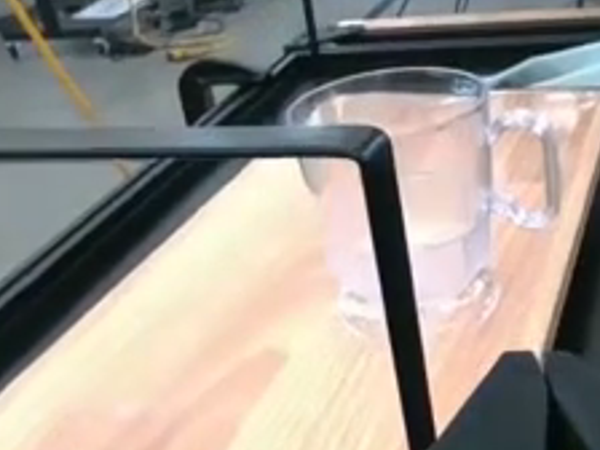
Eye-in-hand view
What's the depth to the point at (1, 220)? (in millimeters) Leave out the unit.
2887
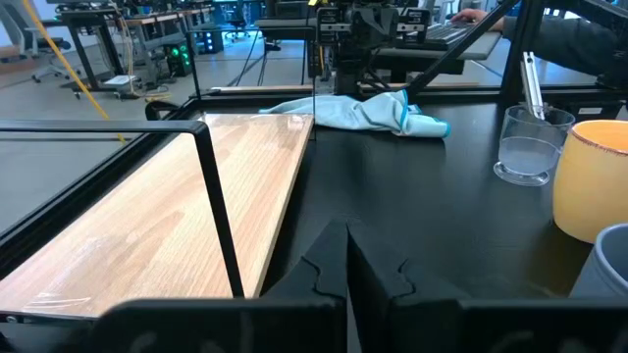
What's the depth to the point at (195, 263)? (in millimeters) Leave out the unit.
253
